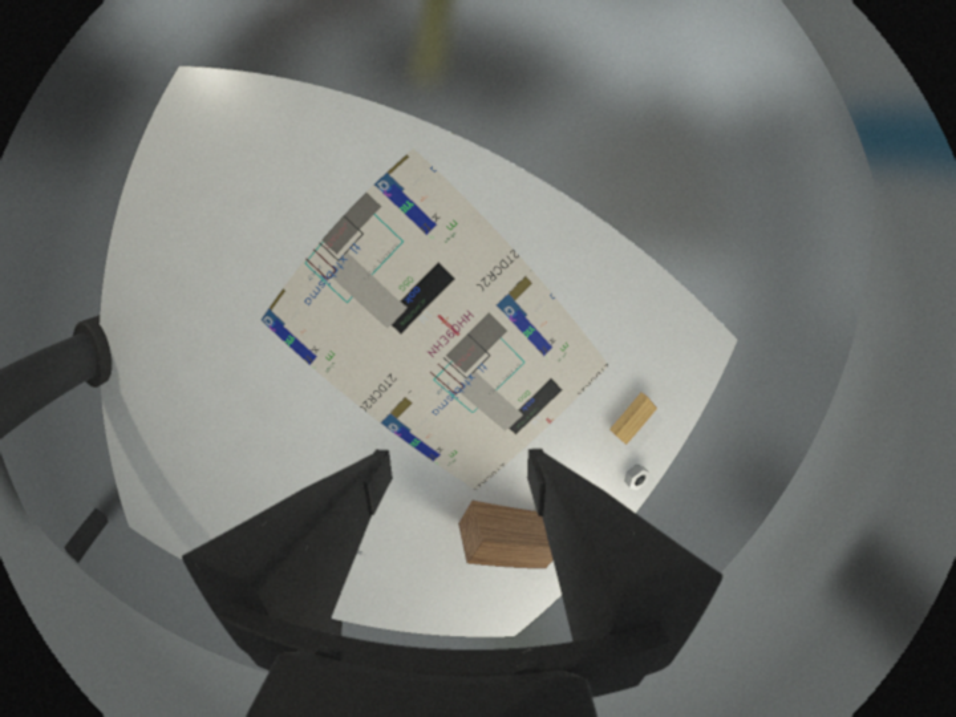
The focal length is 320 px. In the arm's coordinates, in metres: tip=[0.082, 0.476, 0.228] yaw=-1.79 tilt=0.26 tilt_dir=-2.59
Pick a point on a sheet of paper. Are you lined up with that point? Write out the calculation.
Sheet of paper: pixel (434, 324)
Spot straight below the gripper: (433, 353)
Gap right in the picture ≈ 0.002 m
Gap up in the picture ≈ 0.027 m
Picture right, in the arm's axes = (cos(yaw), sin(yaw)) = (cos(-1.79), sin(-1.79)) = (-0.217, -0.976)
Picture up, in the arm's axes = (-sin(yaw), cos(yaw)) = (0.976, -0.217)
Move = gap right × picture right + gap up × picture up = 0.002 × (-0.217, -0.976) + 0.027 × (0.976, -0.217) = (0.026, -0.008) m
New position = tip + move = (0.082, 0.476) + (0.026, -0.008) = (0.108, 0.468) m
Distance to move = √(0.026² + (-0.008)²) = 0.027 m
Lined up (within 0.02 m)? 0.027 ≥ 0.02, so no
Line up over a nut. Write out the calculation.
Nut: pixel (634, 474)
Spot straight below the gripper: (433, 353)
Gap right in the picture ≈ 0.254 m
Gap up in the picture ≈ -0.191 m
Picture right, in the arm's axes = (cos(yaw), sin(yaw)) = (cos(-1.79), sin(-1.79)) = (-0.217, -0.976)
Picture up, in the arm's axes = (-sin(yaw), cos(yaw)) = (0.976, -0.217)
Move = gap right × picture right + gap up × picture up = 0.254 × (-0.217, -0.976) + (-0.191) × (0.976, -0.217) = (-0.242, -0.206) m
New position = tip + move = (0.082, 0.476) + (-0.242, -0.206) = (-0.160, 0.270) m
Distance to move = √((-0.242)² + (-0.206)²) = 0.318 m
Lined up already (within 0.02 m)? 0.318 ≥ 0.02, so no
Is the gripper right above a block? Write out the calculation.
Block: pixel (503, 537)
Spot straight below the gripper: (433, 353)
Gap right in the picture ≈ 0.055 m
Gap up in the picture ≈ -0.197 m
Picture right, in the arm's axes = (cos(yaw), sin(yaw)) = (cos(-1.79), sin(-1.79)) = (-0.217, -0.976)
Picture up, in the arm's axes = (-sin(yaw), cos(yaw)) = (0.976, -0.217)
Move = gap right × picture right + gap up × picture up = 0.055 × (-0.217, -0.976) + (-0.197) × (0.976, -0.217) = (-0.204, -0.011) m
New position = tip + move = (0.082, 0.476) + (-0.204, -0.011) = (-0.122, 0.465) m
Distance to move = √((-0.204)² + (-0.011)²) = 0.204 m
Lined up (within 0.02 m)? 0.204 ≥ 0.02, so no
